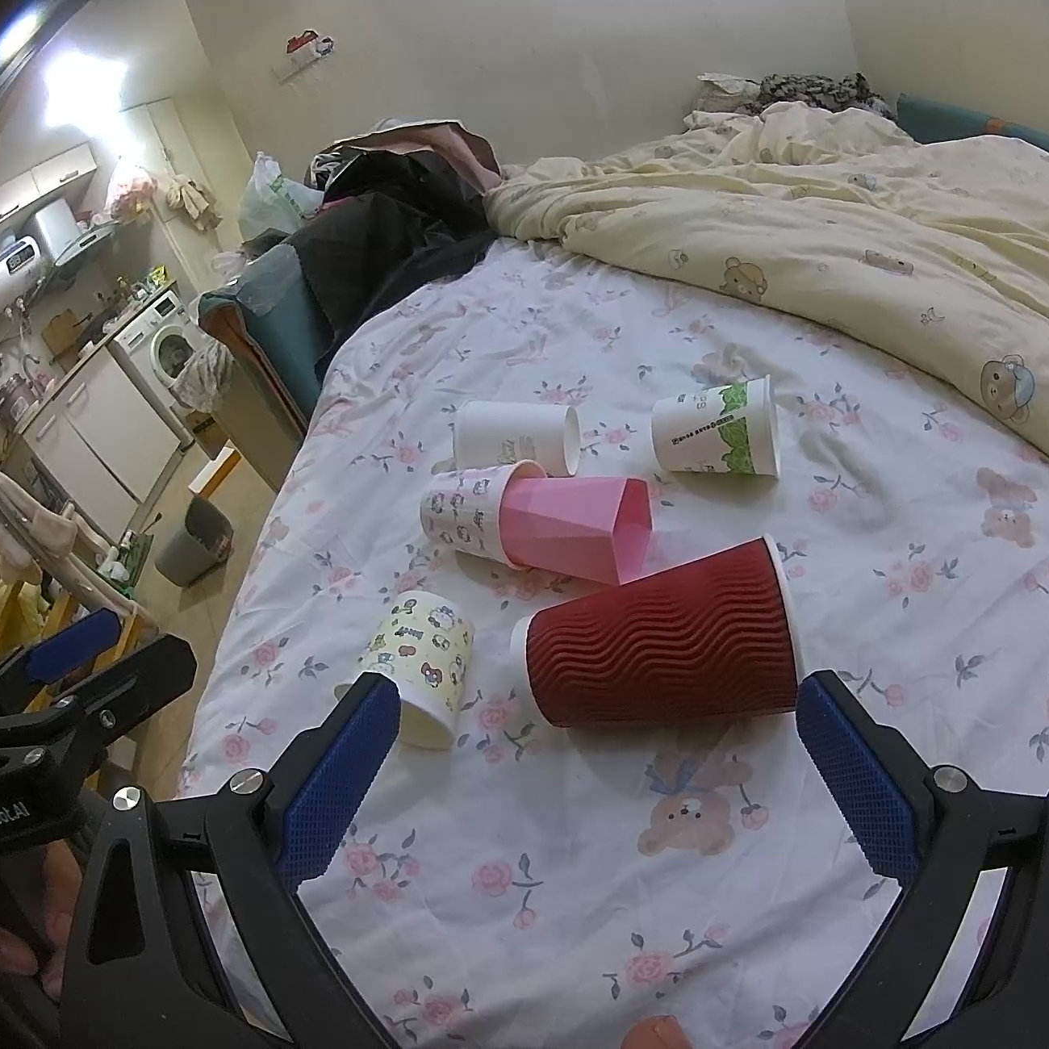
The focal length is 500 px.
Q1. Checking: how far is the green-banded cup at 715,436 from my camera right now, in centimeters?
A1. The camera is 31.3 centimeters from the green-banded cup at 715,436.

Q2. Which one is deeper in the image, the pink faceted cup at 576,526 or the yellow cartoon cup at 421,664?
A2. It's the pink faceted cup.

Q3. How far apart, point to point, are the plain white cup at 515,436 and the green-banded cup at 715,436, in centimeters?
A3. Around 14.0 centimeters.

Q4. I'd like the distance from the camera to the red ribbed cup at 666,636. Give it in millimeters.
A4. Depth: 204 millimeters.

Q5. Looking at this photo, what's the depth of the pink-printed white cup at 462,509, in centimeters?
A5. I'd estimate 31.0 centimeters.

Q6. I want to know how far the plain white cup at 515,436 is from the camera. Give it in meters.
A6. Around 0.347 meters.

